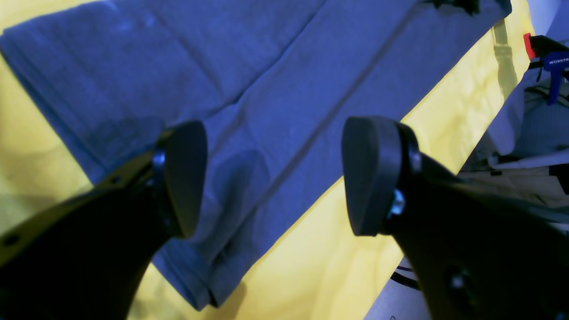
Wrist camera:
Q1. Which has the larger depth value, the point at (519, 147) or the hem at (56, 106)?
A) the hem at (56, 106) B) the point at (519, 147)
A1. B

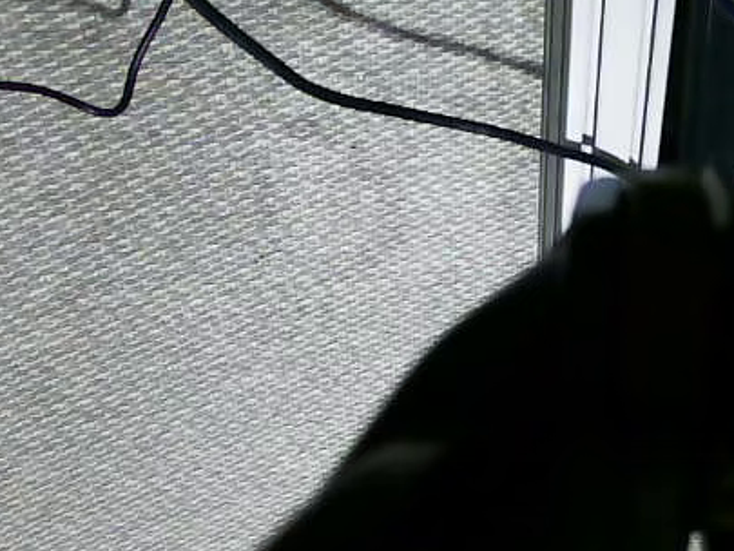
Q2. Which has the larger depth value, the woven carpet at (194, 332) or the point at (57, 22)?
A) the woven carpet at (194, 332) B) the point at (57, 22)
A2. A

